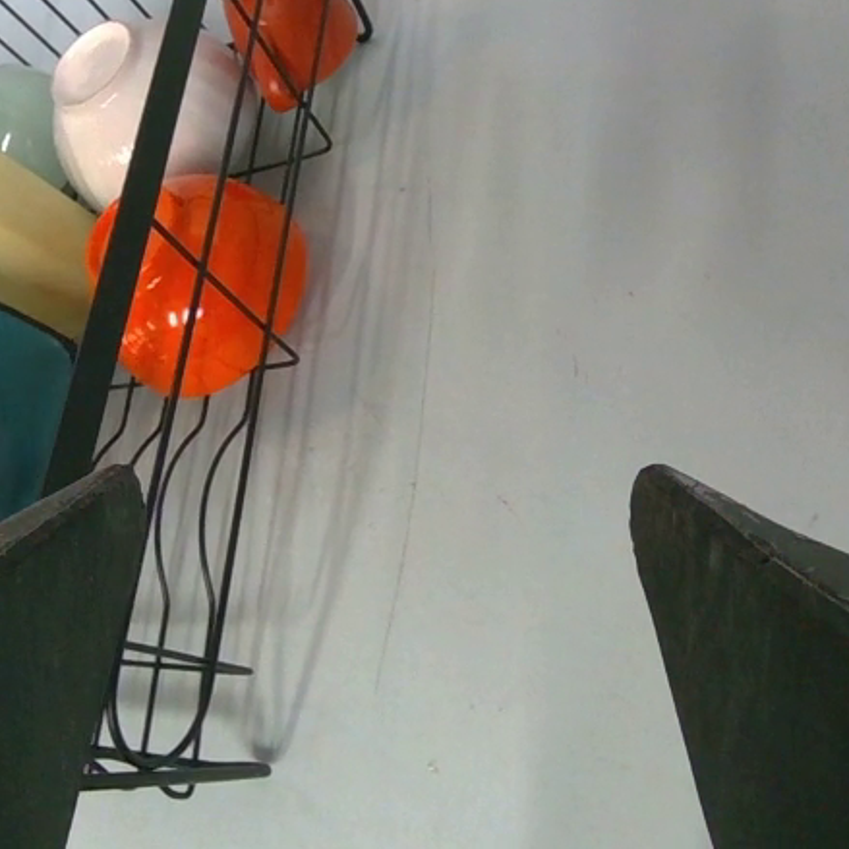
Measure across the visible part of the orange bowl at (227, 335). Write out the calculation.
Real span ≈ 9.8 cm
Edges: (192, 394), (246, 185)
Span in pixels = √((246 − 192)² + (394 − 185)²) = 216 px
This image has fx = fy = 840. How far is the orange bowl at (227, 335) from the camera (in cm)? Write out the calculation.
Distance = focal length × real span ÷ span in pixels = 840 × 9.8 ÷ 216 = 38.1 cm
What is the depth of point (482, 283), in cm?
37.5
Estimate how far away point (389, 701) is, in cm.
32.1
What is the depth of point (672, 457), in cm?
31.0
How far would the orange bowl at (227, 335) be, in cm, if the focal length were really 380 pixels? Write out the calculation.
Distance = focal length × real span ÷ span in pixels = 380 × 9.8 ÷ 216 = 17.2 cm
